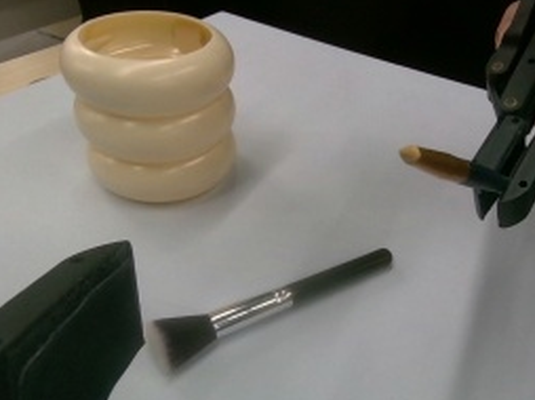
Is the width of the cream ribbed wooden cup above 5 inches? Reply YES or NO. NO
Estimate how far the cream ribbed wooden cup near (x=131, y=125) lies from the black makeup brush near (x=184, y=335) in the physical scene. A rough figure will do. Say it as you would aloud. five inches
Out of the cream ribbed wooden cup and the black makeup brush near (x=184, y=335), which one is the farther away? the cream ribbed wooden cup
